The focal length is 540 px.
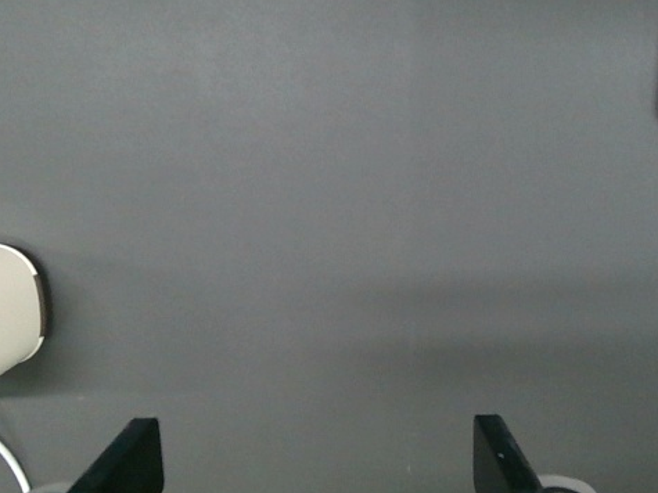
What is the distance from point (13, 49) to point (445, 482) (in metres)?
0.674

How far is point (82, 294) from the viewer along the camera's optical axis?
1.979 feet

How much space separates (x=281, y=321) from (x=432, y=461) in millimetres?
248

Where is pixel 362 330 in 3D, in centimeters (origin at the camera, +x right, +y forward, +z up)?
(3.8, 60.3, -9.4)

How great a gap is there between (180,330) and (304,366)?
0.144 metres

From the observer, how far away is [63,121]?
569 millimetres

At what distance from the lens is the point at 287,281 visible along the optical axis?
1.952 ft

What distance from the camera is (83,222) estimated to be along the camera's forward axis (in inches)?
23.14

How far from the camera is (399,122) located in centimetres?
56.0

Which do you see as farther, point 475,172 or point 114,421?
point 114,421

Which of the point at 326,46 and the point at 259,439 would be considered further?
the point at 259,439

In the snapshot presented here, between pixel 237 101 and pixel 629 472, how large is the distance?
0.627 meters

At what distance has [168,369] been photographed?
61.8 cm

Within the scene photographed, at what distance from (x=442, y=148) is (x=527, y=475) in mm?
480

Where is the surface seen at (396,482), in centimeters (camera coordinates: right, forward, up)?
(8.2, 63.8, -28.4)

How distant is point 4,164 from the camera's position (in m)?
0.578

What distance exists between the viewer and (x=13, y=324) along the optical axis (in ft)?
1.767

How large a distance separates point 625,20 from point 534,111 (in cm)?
12.8

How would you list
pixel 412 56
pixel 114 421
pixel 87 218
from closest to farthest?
pixel 412 56, pixel 87 218, pixel 114 421

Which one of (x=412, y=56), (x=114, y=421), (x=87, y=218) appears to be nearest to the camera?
(x=412, y=56)

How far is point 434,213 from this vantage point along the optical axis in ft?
1.892

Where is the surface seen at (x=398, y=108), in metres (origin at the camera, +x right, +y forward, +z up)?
(0.072, 0.557, 0.143)
